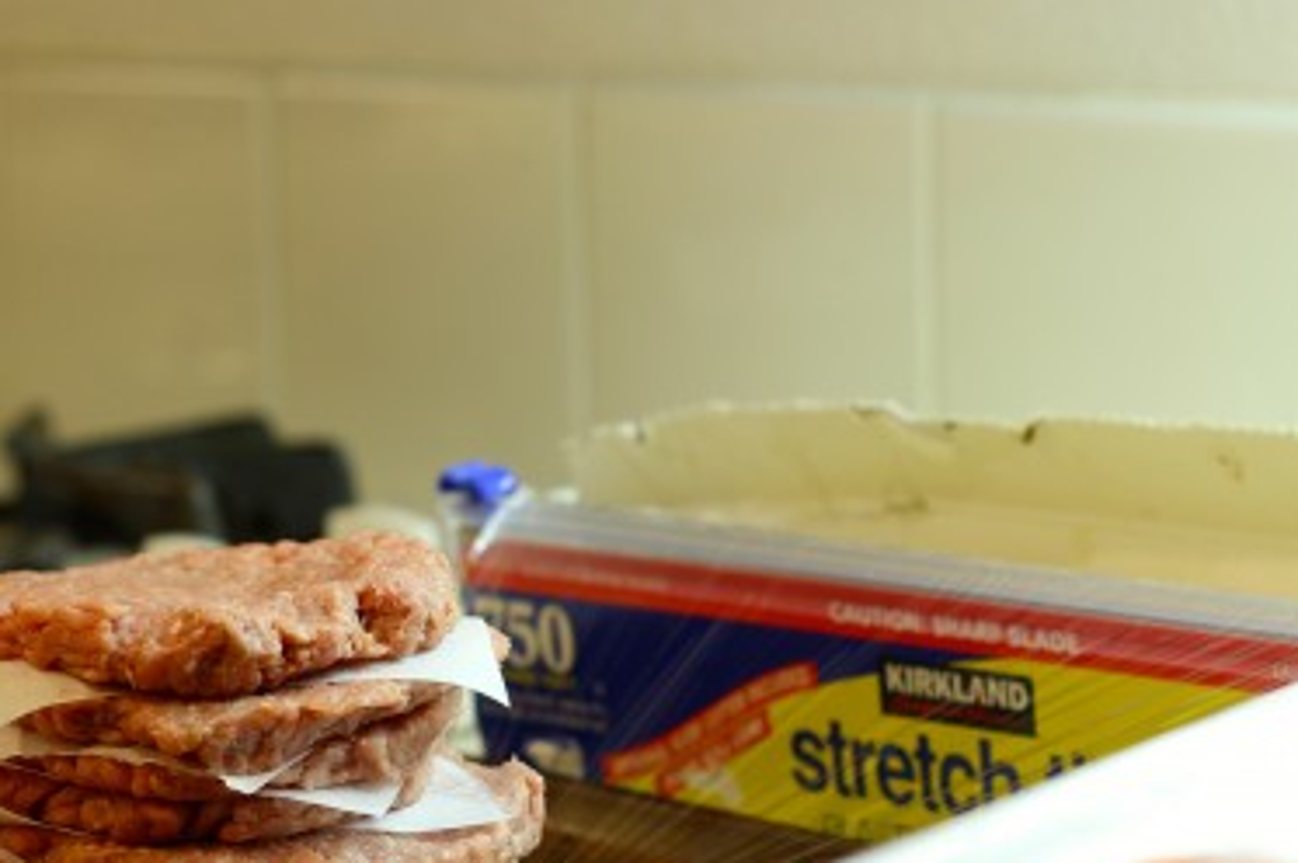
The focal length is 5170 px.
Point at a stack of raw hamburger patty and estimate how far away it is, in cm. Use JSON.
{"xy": [224, 819], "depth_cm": 94.6}
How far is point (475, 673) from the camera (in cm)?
95.6
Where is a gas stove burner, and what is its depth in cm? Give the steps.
Location: (172, 485)
Opposite edges: (19, 485), (353, 481)
Span in the image = √((353 − 19)² + (485 − 481)²) = 334 px
Real span ≈ 9.0 cm
Depth = focal length × real span ÷ span in the image = 5170 × 9.0 ÷ 334 = 139.3 cm
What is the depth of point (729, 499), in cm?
111.9
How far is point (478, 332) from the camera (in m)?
1.429
